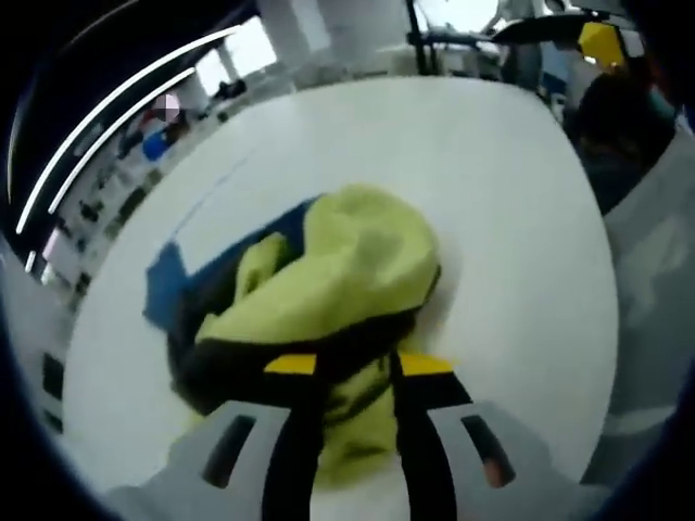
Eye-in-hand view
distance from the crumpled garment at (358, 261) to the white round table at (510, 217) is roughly 6.0 inches
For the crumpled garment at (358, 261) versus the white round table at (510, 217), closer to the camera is the crumpled garment.
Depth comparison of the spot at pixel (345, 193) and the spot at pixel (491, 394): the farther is the spot at pixel (345, 193).
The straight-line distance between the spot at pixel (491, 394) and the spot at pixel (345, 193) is 6.2 inches.
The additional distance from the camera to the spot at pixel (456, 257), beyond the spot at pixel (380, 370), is 2.1 inches.
